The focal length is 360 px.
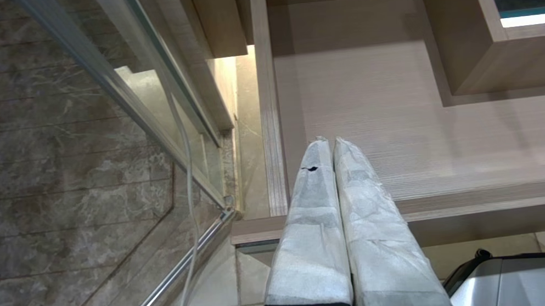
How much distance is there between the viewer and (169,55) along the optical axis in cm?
45.8

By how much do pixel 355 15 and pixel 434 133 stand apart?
22.3cm

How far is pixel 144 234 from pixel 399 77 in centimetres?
52.0

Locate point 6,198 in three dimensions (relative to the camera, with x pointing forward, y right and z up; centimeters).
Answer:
(71.6, -51.5, -9.0)

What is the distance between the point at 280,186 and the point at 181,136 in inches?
7.62

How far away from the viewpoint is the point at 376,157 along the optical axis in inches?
18.02

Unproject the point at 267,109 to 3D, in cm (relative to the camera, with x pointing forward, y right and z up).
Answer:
(35.8, -0.6, 4.3)

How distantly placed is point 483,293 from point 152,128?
41.8 centimetres

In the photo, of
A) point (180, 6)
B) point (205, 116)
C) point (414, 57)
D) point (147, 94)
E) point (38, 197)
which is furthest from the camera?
point (38, 197)

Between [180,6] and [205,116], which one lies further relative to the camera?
[205,116]

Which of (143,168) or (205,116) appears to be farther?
(143,168)

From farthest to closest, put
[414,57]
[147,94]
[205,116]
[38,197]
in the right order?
[38,197] → [205,116] → [414,57] → [147,94]

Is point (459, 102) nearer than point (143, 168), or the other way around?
point (459, 102)

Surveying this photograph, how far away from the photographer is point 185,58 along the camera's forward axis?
51.9 cm

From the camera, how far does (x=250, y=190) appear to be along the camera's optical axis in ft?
2.378

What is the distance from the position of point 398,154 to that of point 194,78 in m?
0.328

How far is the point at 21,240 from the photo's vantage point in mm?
677

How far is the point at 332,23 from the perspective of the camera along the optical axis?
0.545 metres

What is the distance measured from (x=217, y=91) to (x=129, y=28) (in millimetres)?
253

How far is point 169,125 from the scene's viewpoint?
424mm

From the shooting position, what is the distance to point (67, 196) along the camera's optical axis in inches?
27.85

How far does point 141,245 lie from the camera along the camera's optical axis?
0.656 m

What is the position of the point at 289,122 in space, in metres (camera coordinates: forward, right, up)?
(0.484, 0.022, 0.041)
